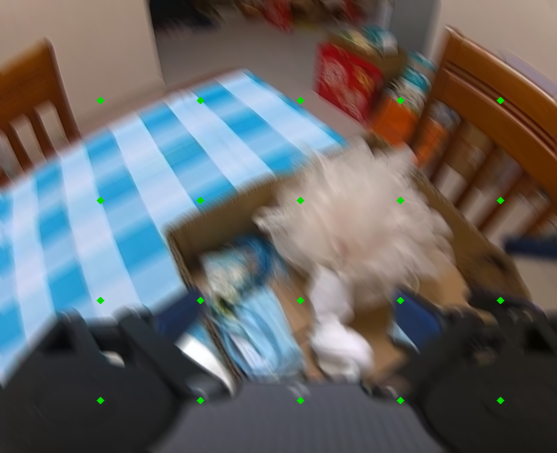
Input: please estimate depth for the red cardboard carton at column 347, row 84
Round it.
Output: approximately 161 cm
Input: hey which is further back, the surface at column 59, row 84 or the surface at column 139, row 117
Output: the surface at column 59, row 84
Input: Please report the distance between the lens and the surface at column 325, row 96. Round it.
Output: approximately 182 cm
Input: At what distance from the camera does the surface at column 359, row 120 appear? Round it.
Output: approximately 169 cm
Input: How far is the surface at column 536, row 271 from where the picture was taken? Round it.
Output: approximately 111 cm
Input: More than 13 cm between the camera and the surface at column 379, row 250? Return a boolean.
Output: true
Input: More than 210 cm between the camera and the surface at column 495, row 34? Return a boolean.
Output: false
